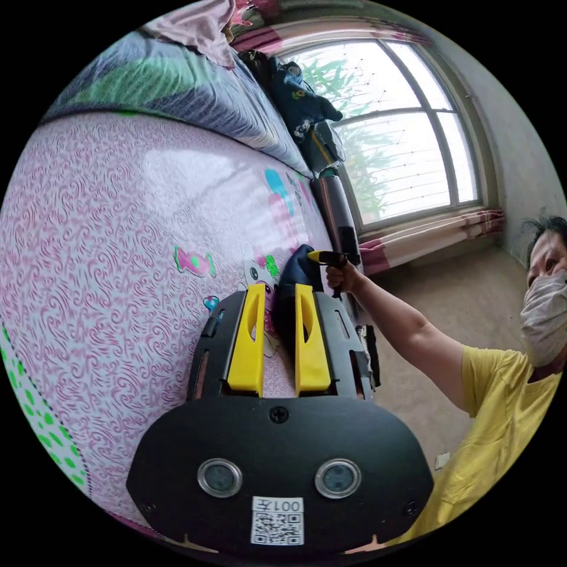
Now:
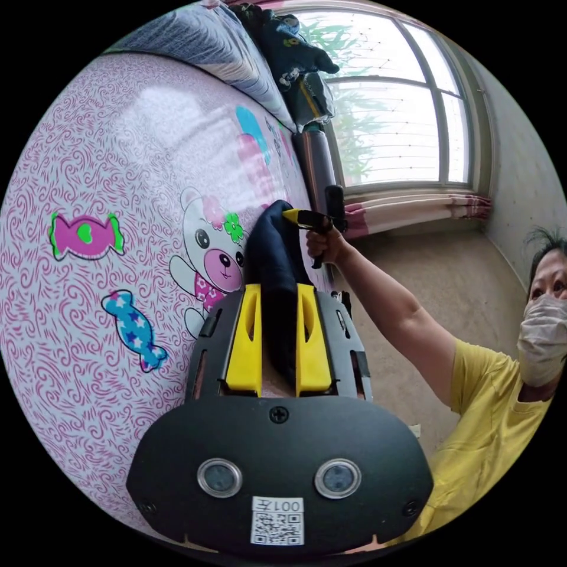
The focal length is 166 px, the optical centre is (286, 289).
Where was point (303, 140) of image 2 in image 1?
[320, 186]
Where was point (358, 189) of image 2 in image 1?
[376, 225]
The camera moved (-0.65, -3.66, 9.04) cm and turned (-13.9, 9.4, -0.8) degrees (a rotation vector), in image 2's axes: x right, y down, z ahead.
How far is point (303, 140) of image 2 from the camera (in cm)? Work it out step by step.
Same point in image 1: (320, 186)
Lens distortion: too large to triangulate
Depth by eye: about 97.1 cm
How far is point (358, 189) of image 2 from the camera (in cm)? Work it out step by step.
Same point in image 1: (376, 225)
Lens distortion: too large to triangulate
Depth by eye: about 190.5 cm
